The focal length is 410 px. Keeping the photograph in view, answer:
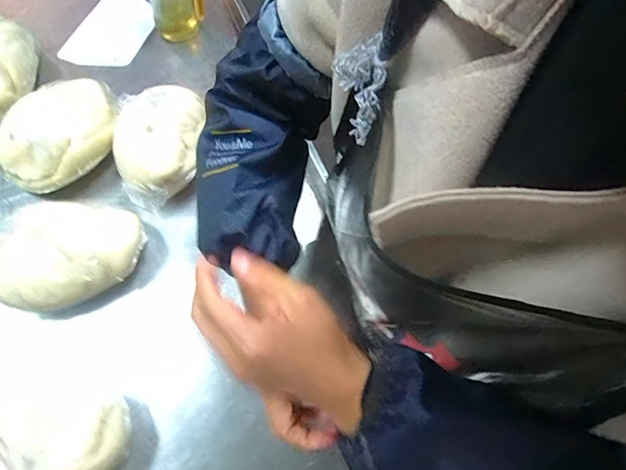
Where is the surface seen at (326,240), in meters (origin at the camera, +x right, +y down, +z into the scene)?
(0.018, 0.008, 0.615)

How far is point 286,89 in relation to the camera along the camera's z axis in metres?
0.334

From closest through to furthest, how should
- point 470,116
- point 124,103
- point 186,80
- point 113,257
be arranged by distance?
point 470,116 → point 113,257 → point 124,103 → point 186,80

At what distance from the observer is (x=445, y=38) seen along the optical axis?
0.214 meters

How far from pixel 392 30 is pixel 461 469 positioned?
0.808 feet

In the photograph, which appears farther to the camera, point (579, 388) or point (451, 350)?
point (451, 350)

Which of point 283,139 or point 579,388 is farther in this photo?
point 283,139

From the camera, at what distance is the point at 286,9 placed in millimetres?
290

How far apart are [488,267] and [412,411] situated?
0.324 feet

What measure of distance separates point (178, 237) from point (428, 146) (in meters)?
0.463

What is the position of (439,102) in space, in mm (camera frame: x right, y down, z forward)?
(63, -67, 215)

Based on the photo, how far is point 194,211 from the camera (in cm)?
60.5

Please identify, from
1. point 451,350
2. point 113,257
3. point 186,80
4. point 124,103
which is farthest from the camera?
point 186,80

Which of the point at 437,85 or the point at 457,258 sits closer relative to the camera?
the point at 437,85

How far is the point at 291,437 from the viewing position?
295 mm

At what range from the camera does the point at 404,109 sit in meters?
0.247

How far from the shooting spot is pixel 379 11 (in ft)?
0.748

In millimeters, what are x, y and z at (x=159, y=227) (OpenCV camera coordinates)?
(-230, -12, 588)

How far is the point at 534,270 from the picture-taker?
0.778ft

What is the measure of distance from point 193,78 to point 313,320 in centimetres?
58.1

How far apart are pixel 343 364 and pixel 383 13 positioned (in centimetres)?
20.3

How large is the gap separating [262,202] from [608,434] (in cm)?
25.4

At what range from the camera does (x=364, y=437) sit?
24.4cm
